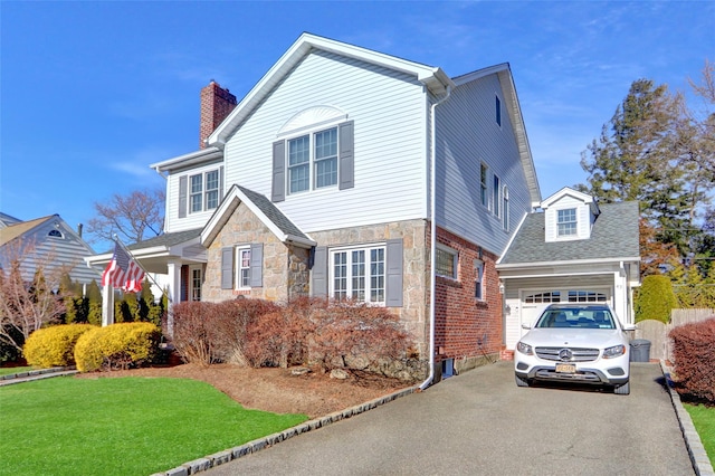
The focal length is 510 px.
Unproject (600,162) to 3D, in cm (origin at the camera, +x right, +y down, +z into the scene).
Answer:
(1694, -526, 3566)

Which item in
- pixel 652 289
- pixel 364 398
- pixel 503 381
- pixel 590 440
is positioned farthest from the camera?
pixel 652 289

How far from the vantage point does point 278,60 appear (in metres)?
14.3

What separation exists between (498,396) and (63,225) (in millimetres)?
25751

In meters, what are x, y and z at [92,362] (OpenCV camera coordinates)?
(-6.13, 2.88, 11.81)

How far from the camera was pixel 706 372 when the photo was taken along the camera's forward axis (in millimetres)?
7887

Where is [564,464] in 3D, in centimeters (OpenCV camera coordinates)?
(231, 252, 571)

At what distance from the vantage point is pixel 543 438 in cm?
668

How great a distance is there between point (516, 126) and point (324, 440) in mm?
16156

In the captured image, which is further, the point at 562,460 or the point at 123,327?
the point at 123,327

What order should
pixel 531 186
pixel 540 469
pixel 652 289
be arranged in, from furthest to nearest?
pixel 531 186 → pixel 652 289 → pixel 540 469

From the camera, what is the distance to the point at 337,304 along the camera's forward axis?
34.3ft

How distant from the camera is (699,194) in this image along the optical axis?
100.0 ft

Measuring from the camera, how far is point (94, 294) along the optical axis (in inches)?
706

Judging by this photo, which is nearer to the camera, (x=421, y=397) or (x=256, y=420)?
(x=256, y=420)

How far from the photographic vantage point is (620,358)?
8977 millimetres

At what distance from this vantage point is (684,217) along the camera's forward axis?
3080cm

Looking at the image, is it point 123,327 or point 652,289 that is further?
point 652,289

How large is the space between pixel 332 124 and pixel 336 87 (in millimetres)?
1015

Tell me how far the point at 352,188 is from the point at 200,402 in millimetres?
6472

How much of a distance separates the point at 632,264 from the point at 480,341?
567 cm

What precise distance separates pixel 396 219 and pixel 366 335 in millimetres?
3282

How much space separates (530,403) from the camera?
8.76 m
